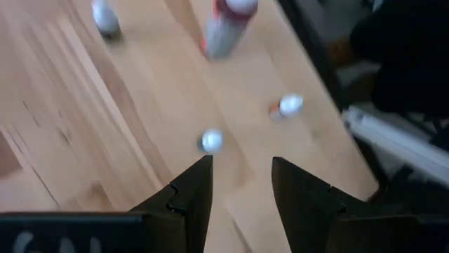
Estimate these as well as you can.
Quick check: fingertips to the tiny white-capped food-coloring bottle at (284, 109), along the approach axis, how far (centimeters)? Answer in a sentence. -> Measured along the approach axis, the fingertips are short of the tiny white-capped food-coloring bottle at (284, 109) by 12.9 cm.
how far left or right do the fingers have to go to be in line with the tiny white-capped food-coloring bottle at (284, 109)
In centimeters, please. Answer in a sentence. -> With respect to the gripper tips, the lateral displacement of the tiny white-capped food-coloring bottle at (284, 109) is 4.9 cm right.
